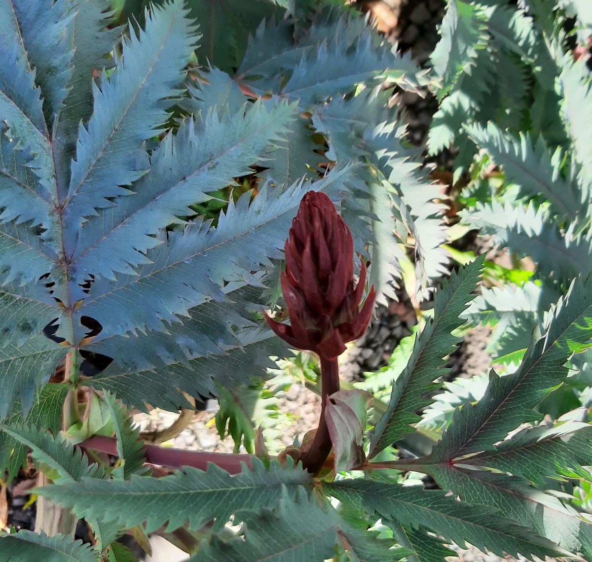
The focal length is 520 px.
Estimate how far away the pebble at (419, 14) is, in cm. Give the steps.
Opposite edges: (425, 4), (410, 19)
Real span ≈ 3.6 cm
Span in the image = sqrt((425 - 410)^2 + (19 - 4)^2) = 21 px
Depth = focal length * real span / span in the image = 520 * 3.6 / 21 = 89.1 cm
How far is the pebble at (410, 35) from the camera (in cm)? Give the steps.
Opposite edges: (416, 27), (403, 42)
Real span ≈ 3.3 cm
Span in the image = sqrt((416 - 403)^2 + (42 - 27)^2) = 20 px
Depth = focal length * real span / span in the image = 520 * 3.3 / 20 = 85.8 cm
